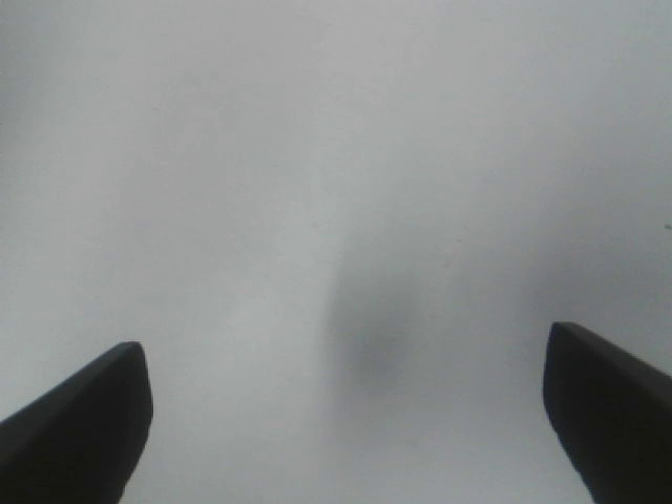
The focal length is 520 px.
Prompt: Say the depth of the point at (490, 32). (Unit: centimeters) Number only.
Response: 22.4

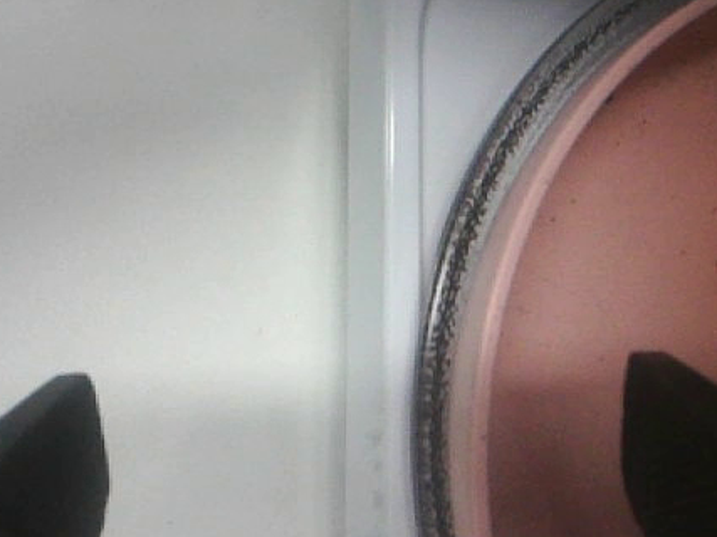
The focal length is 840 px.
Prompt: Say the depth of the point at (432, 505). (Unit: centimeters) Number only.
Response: 17.1

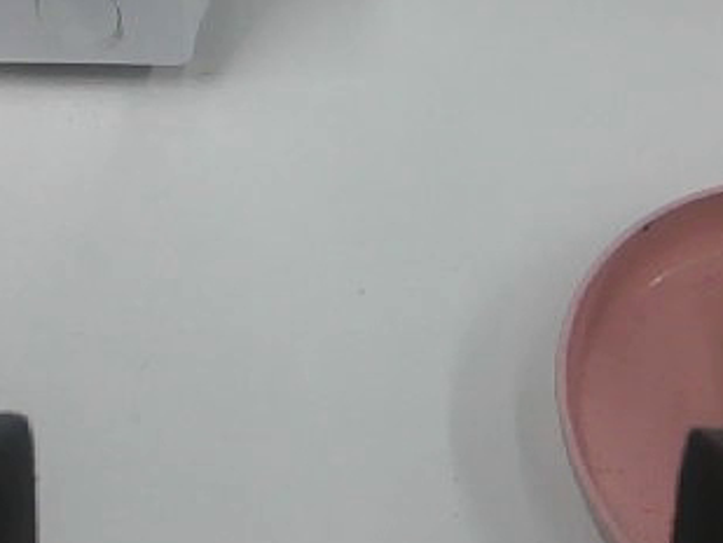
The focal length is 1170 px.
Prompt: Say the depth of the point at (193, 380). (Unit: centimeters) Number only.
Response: 41.6

